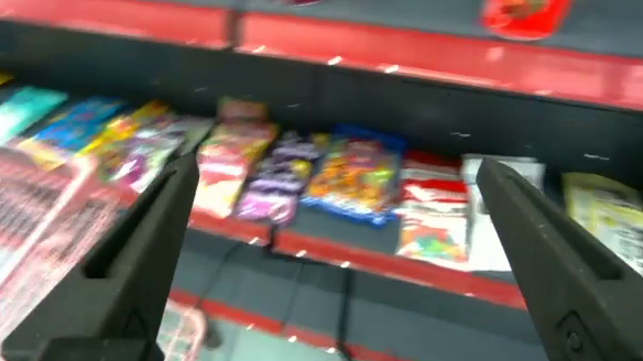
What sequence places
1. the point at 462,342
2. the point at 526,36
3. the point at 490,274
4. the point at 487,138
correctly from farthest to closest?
the point at 462,342, the point at 487,138, the point at 490,274, the point at 526,36

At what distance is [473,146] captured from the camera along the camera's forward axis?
776mm

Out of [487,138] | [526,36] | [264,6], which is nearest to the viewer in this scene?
[526,36]

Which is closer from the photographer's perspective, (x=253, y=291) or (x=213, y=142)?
(x=213, y=142)

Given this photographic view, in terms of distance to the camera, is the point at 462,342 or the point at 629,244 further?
the point at 462,342

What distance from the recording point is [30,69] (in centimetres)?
95.0

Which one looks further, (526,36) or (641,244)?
(641,244)

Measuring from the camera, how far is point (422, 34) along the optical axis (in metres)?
0.34

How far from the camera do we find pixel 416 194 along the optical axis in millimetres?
683

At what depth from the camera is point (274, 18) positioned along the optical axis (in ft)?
1.23

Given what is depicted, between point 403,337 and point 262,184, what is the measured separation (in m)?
0.53

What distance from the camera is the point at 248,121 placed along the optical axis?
846 millimetres

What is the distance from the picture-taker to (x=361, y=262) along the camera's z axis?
2.167 ft

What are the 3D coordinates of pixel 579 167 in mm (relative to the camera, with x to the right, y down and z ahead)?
(524, -25, 752)

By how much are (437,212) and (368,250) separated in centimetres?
14.3

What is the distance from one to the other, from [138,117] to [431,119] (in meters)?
0.67

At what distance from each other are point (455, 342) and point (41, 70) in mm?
1269

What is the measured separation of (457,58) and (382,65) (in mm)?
69

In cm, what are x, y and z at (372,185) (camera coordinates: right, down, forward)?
(9.7, 1.0, 69.8)

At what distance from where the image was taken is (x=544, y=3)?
1.005ft

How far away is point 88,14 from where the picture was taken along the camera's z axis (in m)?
0.42

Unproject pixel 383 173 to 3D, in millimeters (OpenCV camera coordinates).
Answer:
(121, -13, 718)

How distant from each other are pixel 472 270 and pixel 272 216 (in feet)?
1.20
